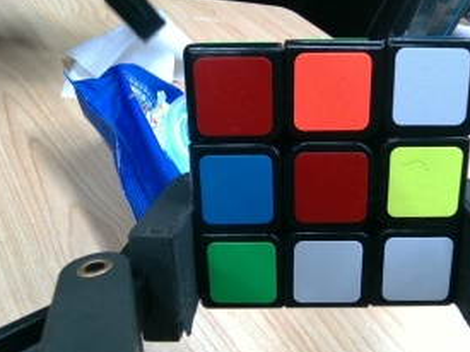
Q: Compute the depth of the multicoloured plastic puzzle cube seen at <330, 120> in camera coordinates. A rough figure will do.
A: roughly 3 inches
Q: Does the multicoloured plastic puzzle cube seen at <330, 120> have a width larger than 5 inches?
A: no
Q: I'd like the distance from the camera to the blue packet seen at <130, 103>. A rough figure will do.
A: roughly 7 inches
